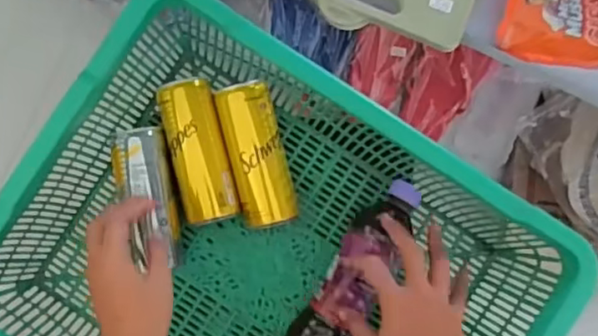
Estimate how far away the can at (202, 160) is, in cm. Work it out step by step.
Edges: (179, 80), (214, 221)
Actual size ≈ 13.8 cm
Size in pixels = sqrt((214 - 179)^2 + (221 - 80)^2) = 145 px
Focal length ≈ 620 px
Distance from the camera = focal length * actual size / size in pixels = 620 * 13.8 / 145 = 59.0 cm
